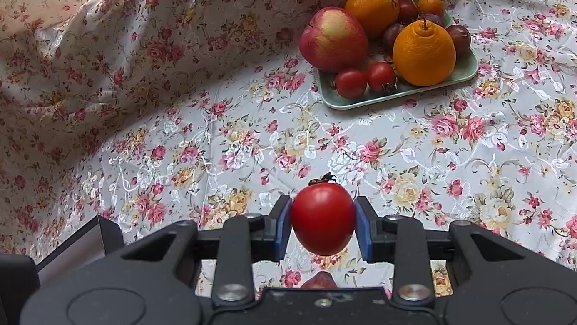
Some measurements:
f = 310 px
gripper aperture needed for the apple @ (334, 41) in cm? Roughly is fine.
7

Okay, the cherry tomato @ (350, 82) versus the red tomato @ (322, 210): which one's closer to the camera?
red tomato

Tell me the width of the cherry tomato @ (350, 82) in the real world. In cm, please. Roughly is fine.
3

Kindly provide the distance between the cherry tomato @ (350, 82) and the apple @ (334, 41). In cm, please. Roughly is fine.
5

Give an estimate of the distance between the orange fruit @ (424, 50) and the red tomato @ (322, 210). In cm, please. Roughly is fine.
22

